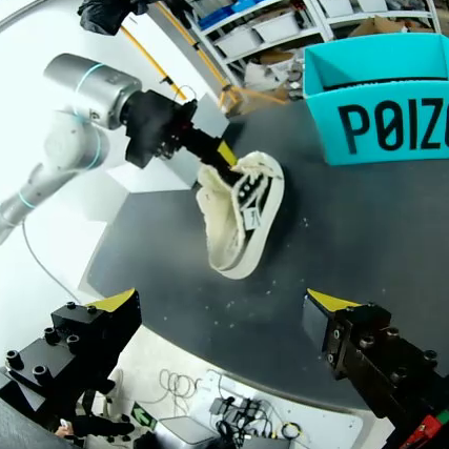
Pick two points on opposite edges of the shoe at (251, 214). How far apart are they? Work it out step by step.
Physical size ~ 13.8 cm
Endpoints: (205, 223), (279, 209)
Size in pixels = sqrt((279 - 205)**2 + (223 - 209)**2) = 75 px
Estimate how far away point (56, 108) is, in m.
0.266
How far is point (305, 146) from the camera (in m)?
0.452
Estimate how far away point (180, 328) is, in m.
0.374
